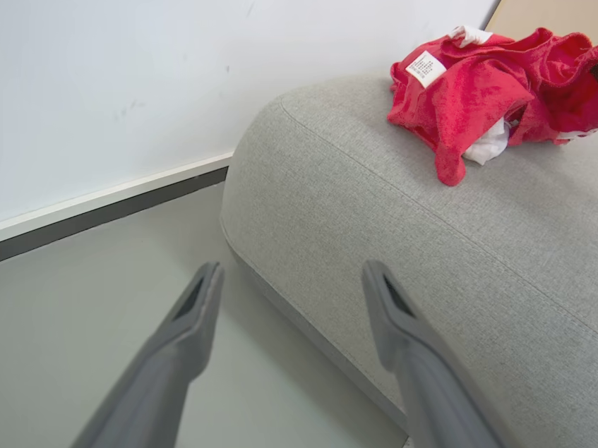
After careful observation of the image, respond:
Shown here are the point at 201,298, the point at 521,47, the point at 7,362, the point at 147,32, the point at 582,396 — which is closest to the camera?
the point at 201,298

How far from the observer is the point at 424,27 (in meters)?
1.085

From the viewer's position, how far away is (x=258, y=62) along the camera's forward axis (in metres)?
0.676

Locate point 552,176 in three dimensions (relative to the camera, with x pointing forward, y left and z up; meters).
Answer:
(0.393, -0.284, 0.053)

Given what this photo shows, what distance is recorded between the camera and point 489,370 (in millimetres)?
316

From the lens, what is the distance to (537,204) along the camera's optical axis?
35.5cm

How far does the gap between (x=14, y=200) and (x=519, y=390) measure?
663 millimetres

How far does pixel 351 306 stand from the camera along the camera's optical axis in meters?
0.398

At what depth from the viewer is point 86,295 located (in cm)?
50.8

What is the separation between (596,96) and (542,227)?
0.141 meters

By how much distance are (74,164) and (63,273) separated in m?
0.174

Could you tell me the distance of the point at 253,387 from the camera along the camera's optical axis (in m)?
0.481

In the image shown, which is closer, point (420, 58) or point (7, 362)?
point (420, 58)

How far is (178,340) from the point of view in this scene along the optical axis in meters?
0.074

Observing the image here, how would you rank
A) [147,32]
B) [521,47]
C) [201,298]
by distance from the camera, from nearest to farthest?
[201,298] < [521,47] < [147,32]

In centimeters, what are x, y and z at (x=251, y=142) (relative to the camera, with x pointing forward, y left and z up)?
(44.0, 6.0, 10.2)

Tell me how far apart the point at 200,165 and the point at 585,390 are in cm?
67.9

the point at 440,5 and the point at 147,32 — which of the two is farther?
the point at 440,5

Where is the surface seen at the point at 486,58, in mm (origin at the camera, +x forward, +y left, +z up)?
(338, -178, 157)

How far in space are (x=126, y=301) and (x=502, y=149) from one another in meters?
0.550

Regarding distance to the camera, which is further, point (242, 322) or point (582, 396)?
point (242, 322)

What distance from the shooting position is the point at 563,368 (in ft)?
0.947

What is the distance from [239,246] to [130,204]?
0.274 meters
